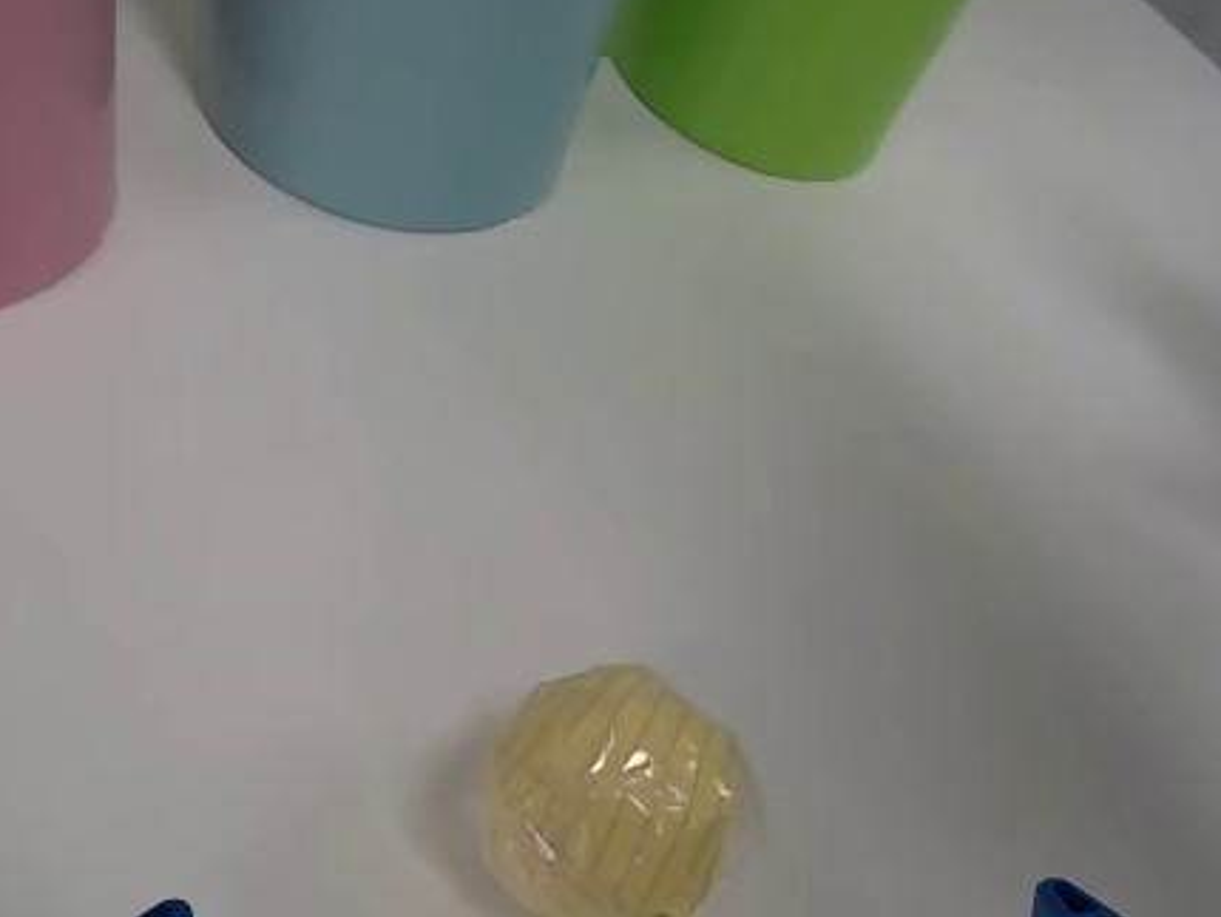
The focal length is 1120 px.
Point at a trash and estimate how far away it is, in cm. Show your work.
Position in the image: (620, 802)
Opposite edges: (525, 912), (686, 703)
Size in the image = √((686 - 525)² + (912 - 703)²) = 264 px
True size ≈ 6.6 cm
Depth = focal length × true size / size in the image = 1120 × 6.6 / 264 = 28.0 cm
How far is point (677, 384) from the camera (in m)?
0.44
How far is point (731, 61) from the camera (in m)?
0.50
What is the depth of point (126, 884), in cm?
27.2
